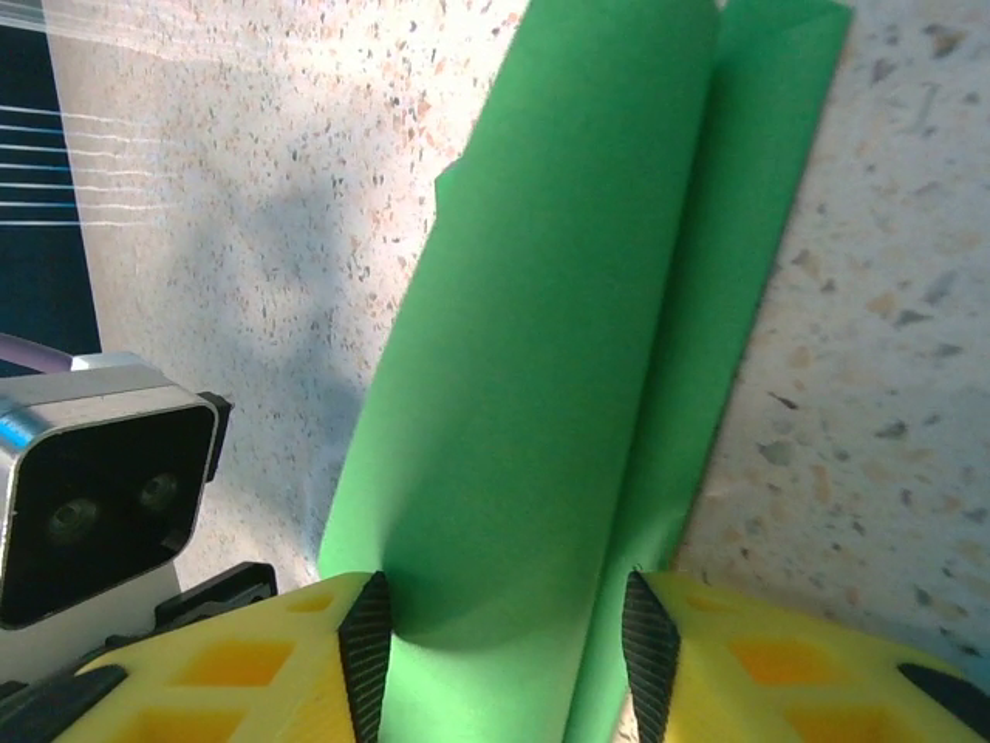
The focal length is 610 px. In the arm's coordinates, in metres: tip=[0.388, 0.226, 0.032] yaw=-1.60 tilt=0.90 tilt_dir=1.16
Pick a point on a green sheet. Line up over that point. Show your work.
Green sheet: pixel (500, 499)
Where the gripper would land: (506, 602)
Gap right in the picture ≈ 0.003 m
Gap up in the picture ≈ 0.018 m
Picture right, in the arm's axes = (cos(yaw), sin(yaw)) = (cos(-1.60), sin(-1.60)) = (-0.029, -1.000)
Picture up, in the arm's axes = (-sin(yaw), cos(yaw)) = (1.000, -0.029)
Move = gap right × picture right + gap up × picture up = 0.003 × (-0.029, -1.000) + 0.018 × (1.000, -0.029) = (0.018, -0.004) m
Target = tip + move = (0.388, 0.226) + (0.018, -0.004) = (0.406, 0.222) m
Length of the move = √(0.018² + (-0.004)²) = 0.018 m
Lined up already (within 0.02 m)? 0.018 < 0.02, so yes
